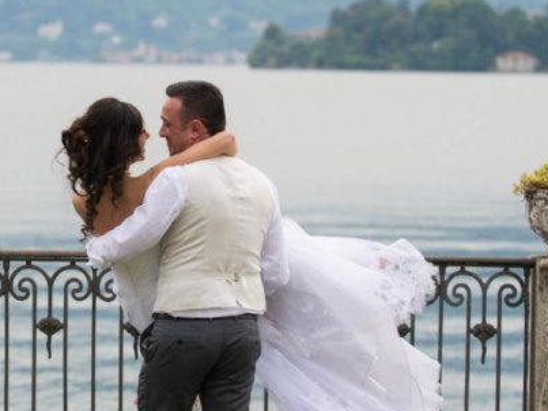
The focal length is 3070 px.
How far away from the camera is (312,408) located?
12297 mm

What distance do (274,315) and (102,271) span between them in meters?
1.94

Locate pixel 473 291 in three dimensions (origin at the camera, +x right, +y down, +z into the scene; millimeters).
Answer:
(2551, 1103, 39279)

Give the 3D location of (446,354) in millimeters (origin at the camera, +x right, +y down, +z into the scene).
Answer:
(2215, 1911, 39473)

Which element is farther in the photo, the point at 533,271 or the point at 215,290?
the point at 533,271

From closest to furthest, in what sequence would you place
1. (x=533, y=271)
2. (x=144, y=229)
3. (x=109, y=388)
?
(x=144, y=229), (x=533, y=271), (x=109, y=388)

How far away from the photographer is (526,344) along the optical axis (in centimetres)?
1477

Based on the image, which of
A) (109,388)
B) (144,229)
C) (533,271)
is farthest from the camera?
(109,388)

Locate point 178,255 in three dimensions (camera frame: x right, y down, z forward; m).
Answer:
(-0.35, 0.18, 11.34)

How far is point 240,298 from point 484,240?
56.6 meters

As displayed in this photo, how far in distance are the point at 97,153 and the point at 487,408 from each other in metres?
21.6

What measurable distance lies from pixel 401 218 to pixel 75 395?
4350 cm

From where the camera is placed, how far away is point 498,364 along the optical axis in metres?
15.3

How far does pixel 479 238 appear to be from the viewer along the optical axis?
6840 cm

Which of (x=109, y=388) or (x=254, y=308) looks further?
(x=109, y=388)

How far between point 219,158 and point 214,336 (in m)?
0.66

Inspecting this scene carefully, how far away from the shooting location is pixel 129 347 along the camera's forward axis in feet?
154

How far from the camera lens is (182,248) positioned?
37.1 feet

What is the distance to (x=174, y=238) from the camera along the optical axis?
1135cm

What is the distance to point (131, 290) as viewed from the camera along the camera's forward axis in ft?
38.6

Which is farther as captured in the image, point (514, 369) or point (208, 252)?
point (514, 369)

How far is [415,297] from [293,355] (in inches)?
27.0

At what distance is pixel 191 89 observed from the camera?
11334 mm
